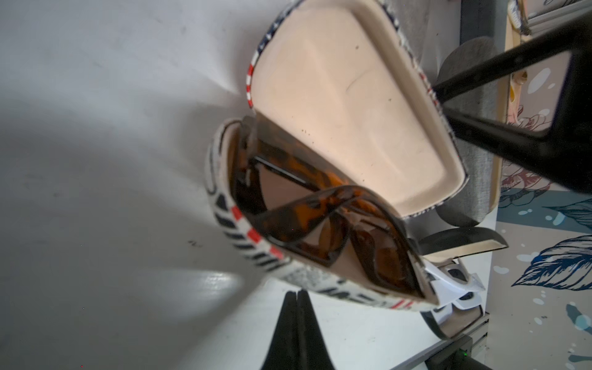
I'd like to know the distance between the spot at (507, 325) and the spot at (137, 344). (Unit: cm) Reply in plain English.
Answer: From the spot at (507, 325) to the spot at (137, 344) it is 75.0 centimeters.
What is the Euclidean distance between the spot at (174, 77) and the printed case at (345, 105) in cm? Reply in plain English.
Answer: In the real scene, the spot at (174, 77) and the printed case at (345, 105) are separated by 6.7 centimeters, point to point.
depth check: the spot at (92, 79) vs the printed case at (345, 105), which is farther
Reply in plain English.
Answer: In terms of distance to the camera, between the spot at (92, 79) and the printed case at (345, 105) the larger belongs to the printed case at (345, 105).
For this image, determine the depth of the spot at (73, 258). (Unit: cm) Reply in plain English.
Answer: The spot at (73, 258) is at a depth of 6.2 centimeters.
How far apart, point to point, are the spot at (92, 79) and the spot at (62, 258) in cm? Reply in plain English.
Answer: Straight-line distance, the spot at (92, 79) to the spot at (62, 258): 5.0 centimeters.
